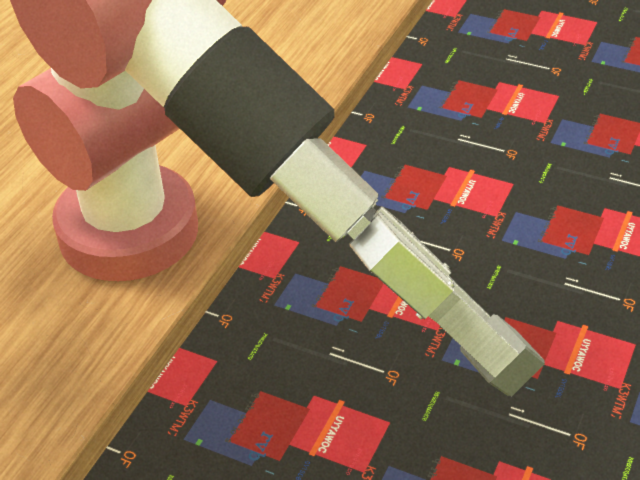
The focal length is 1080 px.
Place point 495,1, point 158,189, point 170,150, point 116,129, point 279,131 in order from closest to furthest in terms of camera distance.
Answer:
point 279,131
point 116,129
point 158,189
point 170,150
point 495,1

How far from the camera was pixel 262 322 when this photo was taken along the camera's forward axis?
1.842m

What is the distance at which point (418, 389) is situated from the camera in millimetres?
1725

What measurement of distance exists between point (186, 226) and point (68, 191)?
0.354ft

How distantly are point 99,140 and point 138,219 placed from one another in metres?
0.103

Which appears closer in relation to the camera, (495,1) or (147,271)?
(147,271)

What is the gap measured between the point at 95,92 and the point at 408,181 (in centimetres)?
138.6

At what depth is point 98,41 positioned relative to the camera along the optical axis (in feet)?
1.936

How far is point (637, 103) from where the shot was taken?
2.250m

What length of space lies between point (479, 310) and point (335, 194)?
130mm

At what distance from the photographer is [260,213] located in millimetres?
917

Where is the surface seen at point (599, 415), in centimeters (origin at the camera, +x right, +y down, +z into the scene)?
(43.5, 27.3, 167.6)

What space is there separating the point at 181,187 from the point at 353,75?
0.823 feet

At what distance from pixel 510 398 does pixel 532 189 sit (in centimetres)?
51.1

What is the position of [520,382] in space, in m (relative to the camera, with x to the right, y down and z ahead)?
(0.118, 0.084, 0.636)

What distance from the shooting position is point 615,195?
2044mm

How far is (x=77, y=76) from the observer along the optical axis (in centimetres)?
62.9

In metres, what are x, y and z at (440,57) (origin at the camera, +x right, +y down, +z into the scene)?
(0.268, -0.406, 2.396)

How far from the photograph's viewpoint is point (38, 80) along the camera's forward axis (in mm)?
764

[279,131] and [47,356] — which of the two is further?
[47,356]

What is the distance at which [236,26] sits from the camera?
24.44 inches

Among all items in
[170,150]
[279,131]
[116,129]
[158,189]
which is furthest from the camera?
[170,150]
